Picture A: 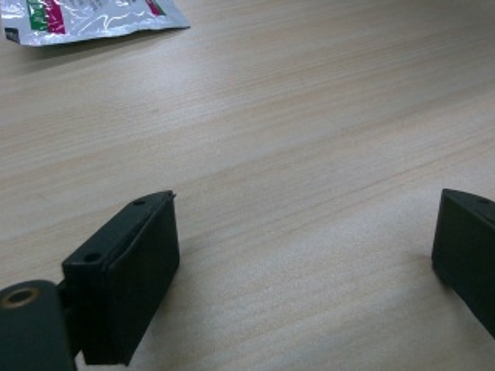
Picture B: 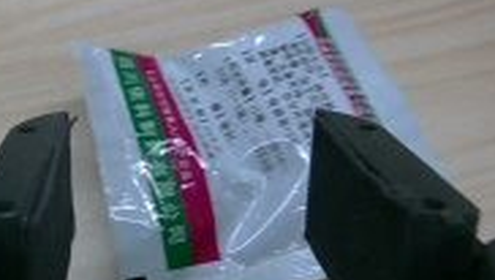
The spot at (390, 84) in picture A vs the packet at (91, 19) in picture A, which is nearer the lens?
the spot at (390, 84) in picture A
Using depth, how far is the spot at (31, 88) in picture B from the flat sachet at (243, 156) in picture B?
6.2 cm
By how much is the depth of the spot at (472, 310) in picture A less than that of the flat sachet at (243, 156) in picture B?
7.1 cm
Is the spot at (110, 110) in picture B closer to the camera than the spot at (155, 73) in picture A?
yep
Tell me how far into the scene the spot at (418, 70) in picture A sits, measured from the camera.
15.3 cm
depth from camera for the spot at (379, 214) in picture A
11.0 cm
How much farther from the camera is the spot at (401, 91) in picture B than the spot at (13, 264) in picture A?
5.3 cm
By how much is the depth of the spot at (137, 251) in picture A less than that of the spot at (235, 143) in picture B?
7.4 cm
